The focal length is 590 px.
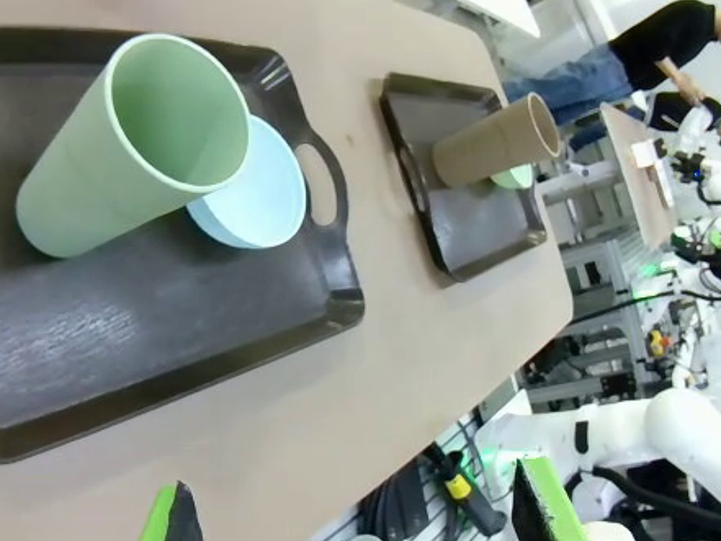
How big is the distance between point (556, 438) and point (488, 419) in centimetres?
14.2

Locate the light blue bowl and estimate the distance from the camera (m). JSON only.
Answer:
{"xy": [260, 193], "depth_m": 0.467}

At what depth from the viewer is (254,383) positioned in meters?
0.47

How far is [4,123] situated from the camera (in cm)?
34.3

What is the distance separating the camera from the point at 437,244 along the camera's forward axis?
2.409 feet

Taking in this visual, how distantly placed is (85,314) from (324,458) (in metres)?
0.26

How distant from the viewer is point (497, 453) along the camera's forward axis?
104.9cm

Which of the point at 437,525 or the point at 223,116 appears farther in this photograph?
the point at 437,525

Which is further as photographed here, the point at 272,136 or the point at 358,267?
the point at 358,267

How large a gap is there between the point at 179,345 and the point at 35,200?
0.513 ft

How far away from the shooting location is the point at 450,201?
81.1cm

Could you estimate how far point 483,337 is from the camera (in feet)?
2.65

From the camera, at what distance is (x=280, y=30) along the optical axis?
61.3 centimetres

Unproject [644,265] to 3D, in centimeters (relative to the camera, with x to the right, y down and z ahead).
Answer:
(149.3, -3.6, 286.0)

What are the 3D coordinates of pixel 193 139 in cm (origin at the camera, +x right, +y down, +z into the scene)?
(-9.6, -7.7, 32.9)

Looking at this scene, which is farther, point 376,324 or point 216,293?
point 376,324

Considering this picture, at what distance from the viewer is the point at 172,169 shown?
34.3cm

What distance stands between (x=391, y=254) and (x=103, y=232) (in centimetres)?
40.0
